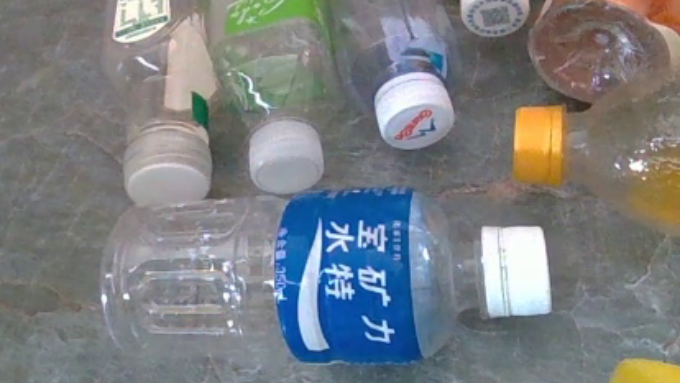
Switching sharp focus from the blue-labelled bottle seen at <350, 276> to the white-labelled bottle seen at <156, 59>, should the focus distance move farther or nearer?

farther

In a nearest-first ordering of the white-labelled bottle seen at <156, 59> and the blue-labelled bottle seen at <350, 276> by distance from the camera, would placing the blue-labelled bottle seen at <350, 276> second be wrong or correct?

wrong

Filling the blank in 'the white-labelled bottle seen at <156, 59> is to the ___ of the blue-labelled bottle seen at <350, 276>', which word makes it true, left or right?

left

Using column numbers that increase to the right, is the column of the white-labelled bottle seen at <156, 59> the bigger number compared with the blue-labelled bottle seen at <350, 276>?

no

